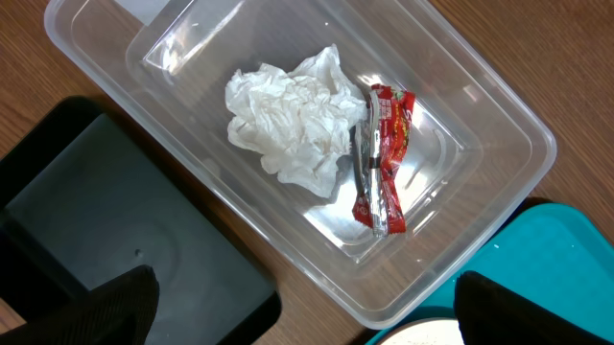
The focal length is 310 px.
To be in line with the teal tray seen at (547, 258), the fingertips should slide 25.1 cm right.
